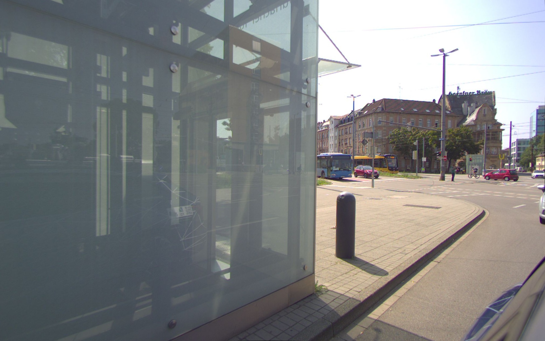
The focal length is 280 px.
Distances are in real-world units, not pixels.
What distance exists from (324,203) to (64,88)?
34.2 feet

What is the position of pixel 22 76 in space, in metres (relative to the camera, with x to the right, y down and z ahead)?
(-1.19, -0.42, 1.36)

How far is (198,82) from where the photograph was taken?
204 centimetres

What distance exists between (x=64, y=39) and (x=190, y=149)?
0.92 m

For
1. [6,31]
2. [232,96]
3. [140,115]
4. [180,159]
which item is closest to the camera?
[6,31]

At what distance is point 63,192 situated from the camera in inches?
58.2

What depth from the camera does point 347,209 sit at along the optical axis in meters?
9.84

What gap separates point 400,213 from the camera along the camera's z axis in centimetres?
865

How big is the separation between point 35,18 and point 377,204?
11158mm

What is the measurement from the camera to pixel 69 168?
4.92ft

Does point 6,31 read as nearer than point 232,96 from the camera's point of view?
Yes

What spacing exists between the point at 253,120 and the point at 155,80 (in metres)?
0.89

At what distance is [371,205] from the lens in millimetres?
10745

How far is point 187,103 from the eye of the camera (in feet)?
6.58

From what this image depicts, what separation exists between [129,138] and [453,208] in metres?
11.1

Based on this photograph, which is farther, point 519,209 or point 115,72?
point 519,209

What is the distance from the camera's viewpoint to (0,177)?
1.30 meters

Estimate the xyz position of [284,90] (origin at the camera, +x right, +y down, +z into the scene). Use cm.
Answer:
(15, -72, 275)

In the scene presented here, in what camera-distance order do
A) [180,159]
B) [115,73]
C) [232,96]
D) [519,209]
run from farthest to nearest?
[519,209]
[232,96]
[180,159]
[115,73]

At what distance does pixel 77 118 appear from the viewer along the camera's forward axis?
1536mm

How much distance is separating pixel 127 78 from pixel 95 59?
181 mm

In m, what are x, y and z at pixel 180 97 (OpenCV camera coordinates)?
(-0.62, -0.47, 1.97)

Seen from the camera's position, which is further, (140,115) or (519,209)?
(519,209)
